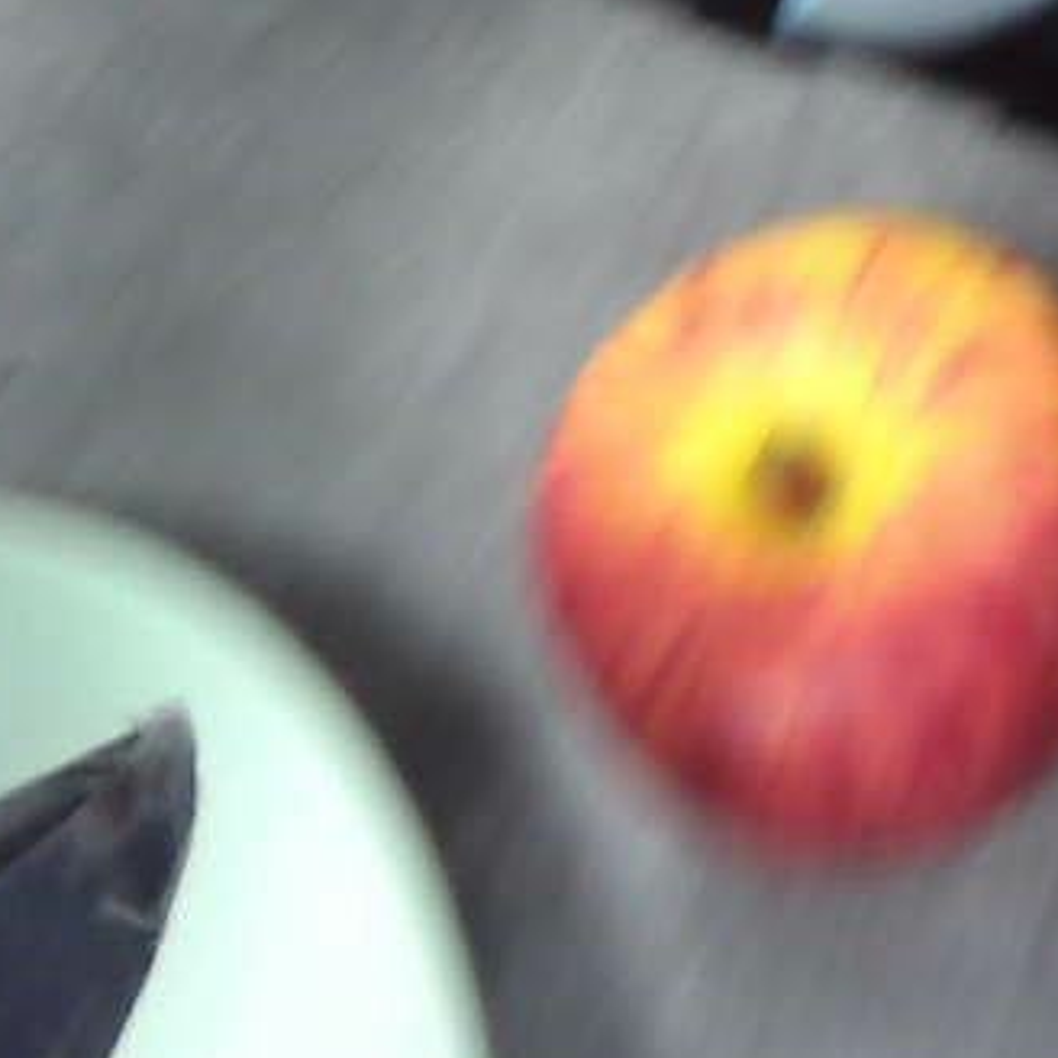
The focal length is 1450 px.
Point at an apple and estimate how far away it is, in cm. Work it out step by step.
Pixel: (833, 511)
Endpoints: (687, 273), (1018, 788)
Size in pixels = √((1018 - 687)² + (788 - 273)²) = 612 px
Actual size ≈ 6.8 cm
Depth = focal length × actual size / size in pixels = 1450 × 6.8 / 612 = 16.1 cm
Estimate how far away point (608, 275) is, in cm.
23.9
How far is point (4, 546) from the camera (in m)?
0.218
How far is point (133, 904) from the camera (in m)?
0.117
